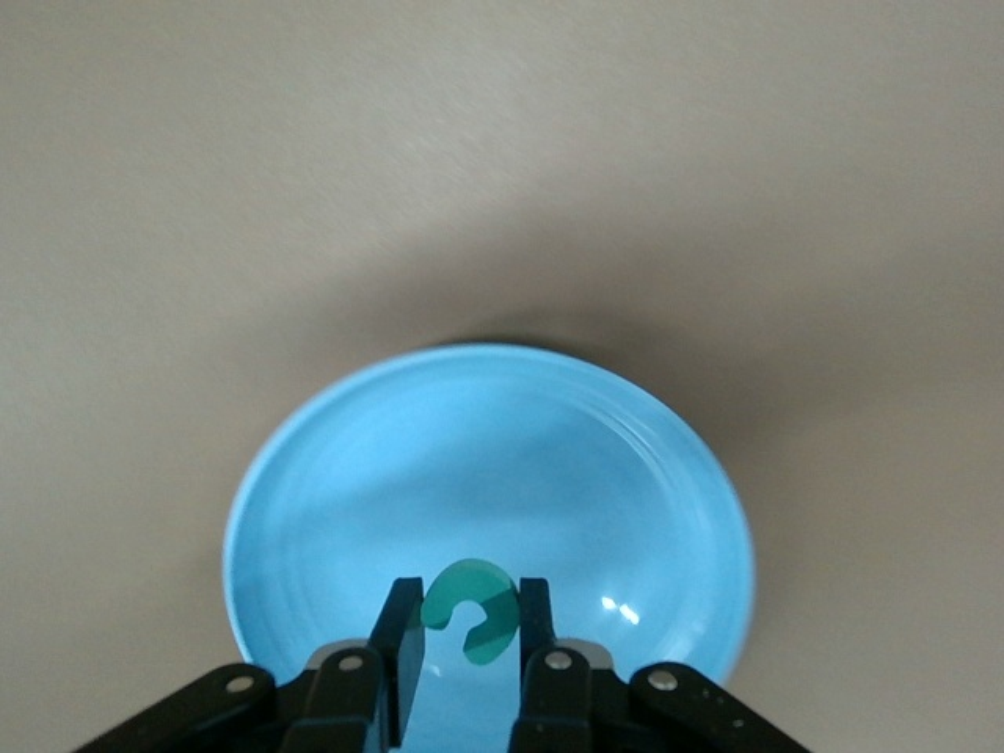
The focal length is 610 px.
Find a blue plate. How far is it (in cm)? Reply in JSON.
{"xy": [521, 458], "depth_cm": 23.0}
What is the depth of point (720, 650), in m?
0.23
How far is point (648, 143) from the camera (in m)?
0.21
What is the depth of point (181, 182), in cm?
20.8
